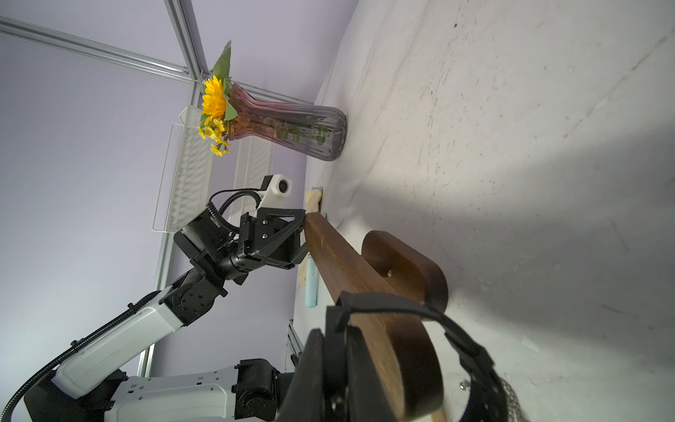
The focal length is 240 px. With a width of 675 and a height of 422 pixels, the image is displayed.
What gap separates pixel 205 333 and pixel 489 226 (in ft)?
2.760

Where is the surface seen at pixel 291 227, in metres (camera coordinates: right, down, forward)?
(-0.055, 0.026, 0.316)

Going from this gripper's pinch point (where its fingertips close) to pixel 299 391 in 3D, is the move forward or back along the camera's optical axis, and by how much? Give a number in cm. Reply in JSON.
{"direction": "back", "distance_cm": 3.1}

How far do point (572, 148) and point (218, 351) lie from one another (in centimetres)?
90.3

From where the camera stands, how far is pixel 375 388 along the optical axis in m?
0.065

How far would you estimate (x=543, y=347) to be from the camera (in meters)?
0.126

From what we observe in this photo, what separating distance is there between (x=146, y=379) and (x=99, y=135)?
66.0 centimetres

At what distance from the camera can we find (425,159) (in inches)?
9.24

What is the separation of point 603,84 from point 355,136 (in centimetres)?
32.3

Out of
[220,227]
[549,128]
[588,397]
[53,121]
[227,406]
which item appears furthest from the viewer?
[53,121]

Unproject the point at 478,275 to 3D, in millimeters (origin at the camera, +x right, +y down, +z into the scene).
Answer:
(102, 46, 167)

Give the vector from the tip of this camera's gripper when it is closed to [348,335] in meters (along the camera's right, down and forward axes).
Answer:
(0.005, -0.006, -0.008)

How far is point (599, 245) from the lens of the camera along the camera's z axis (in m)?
0.111

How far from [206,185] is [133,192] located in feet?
0.683

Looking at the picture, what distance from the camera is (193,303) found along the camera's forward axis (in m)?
0.369

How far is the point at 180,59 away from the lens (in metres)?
0.742

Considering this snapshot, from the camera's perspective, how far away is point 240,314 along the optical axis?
0.769 meters

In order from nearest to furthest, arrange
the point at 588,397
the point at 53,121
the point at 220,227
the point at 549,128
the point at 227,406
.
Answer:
the point at 588,397
the point at 549,128
the point at 220,227
the point at 227,406
the point at 53,121

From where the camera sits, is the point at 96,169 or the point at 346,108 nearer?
the point at 346,108

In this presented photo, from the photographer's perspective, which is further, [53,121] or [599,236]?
[53,121]

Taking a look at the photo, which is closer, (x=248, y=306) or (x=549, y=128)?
(x=549, y=128)

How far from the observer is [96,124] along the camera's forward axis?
2.292 ft

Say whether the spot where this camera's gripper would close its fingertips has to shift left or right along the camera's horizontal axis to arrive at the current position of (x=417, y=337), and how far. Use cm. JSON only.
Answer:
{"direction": "right", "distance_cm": 3.9}

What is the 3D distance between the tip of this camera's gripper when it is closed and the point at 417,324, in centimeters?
4.5

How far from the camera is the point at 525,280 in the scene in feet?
0.453

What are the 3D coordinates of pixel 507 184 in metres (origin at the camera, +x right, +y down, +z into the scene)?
(0.114, -0.013, 0.155)

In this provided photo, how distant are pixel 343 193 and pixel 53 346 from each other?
85.5 cm
